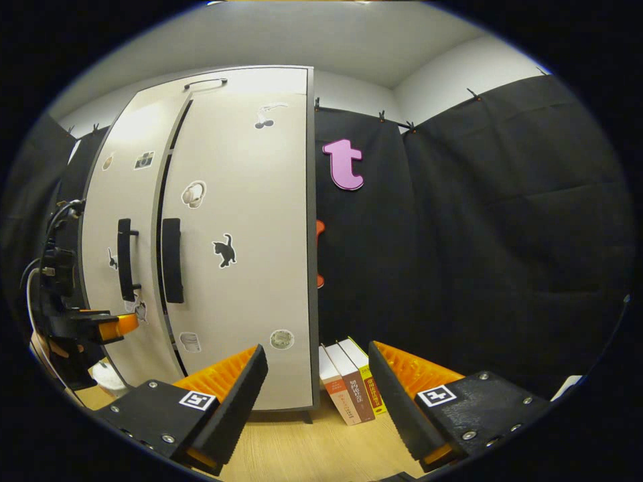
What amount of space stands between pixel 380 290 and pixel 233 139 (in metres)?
0.822

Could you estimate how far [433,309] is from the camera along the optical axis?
0.840 m

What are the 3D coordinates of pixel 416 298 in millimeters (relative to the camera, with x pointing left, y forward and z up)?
(-445, 892, -299)

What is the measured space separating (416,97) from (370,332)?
1.820 meters

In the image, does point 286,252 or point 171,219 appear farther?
point 286,252

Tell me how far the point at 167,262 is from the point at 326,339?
0.773m

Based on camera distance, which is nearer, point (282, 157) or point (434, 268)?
point (282, 157)

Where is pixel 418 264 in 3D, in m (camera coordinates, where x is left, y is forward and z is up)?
(-0.458, 0.920, -0.124)

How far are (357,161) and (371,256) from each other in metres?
0.493

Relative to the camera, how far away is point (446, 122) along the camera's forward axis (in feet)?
2.467

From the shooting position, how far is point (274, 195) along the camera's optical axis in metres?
0.333

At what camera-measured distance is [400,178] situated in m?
0.939

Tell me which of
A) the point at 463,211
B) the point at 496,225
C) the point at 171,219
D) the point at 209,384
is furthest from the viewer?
the point at 463,211

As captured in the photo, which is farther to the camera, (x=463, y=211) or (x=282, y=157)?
(x=463, y=211)

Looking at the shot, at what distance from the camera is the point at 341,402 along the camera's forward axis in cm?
40.4

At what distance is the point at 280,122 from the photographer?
0.344m

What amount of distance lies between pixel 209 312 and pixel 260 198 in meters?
0.221

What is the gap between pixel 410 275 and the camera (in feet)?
2.948

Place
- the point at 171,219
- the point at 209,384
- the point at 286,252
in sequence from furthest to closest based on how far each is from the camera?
the point at 286,252, the point at 171,219, the point at 209,384

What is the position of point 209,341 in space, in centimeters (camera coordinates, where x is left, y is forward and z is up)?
(18.1, 27.4, -18.4)

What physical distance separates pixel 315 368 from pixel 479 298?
2.311 ft

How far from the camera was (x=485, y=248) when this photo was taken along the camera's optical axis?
64.3 cm

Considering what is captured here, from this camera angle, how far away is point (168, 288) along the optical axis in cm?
22.1
